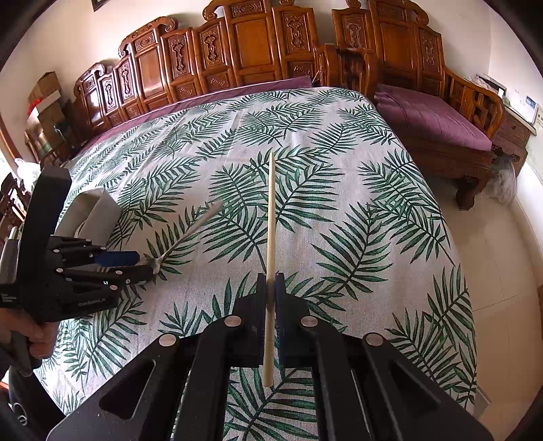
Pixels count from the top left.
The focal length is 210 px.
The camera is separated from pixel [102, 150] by 0.537 meters.
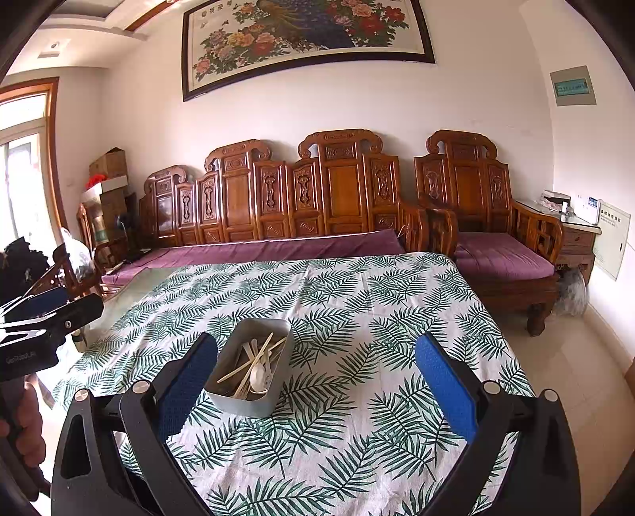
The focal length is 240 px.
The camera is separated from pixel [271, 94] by 1.312 meters.
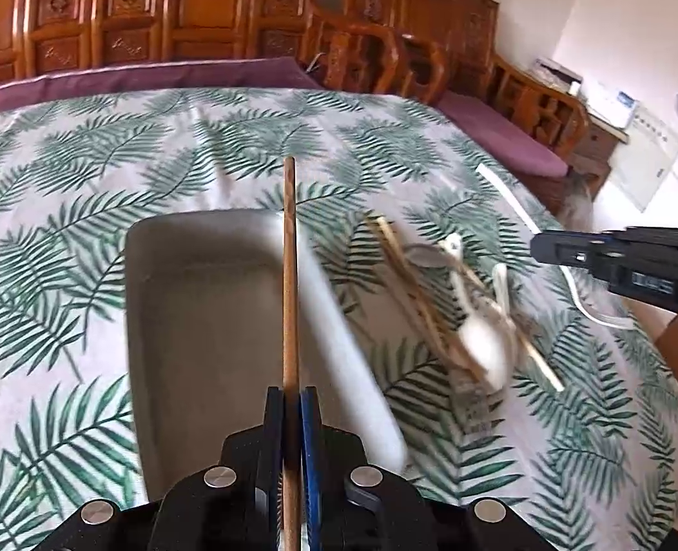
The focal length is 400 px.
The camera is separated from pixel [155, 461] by 0.182 meters.
